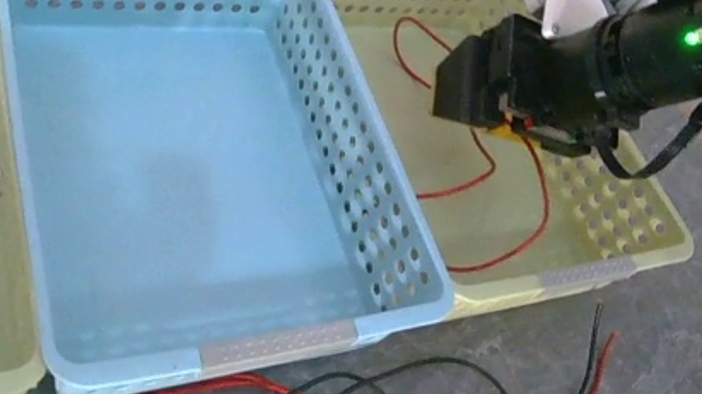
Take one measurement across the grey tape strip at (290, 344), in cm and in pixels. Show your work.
True size ~ 7.7 cm
Opposite edges: (201, 362), (356, 332)
Apparent size = sqrt((356 - 201)**2 + (362 - 332)**2) = 158 px
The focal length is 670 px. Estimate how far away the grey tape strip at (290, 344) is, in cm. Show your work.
Distance = focal length * true size / apparent size = 670 * 7.7 / 158 = 32.7 cm
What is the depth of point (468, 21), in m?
0.61
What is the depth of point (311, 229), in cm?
45.1
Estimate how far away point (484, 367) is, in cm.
44.5
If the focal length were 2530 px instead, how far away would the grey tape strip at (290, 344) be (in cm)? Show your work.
Distance = focal length * true size / apparent size = 2530 * 7.7 / 158 = 123.3 cm
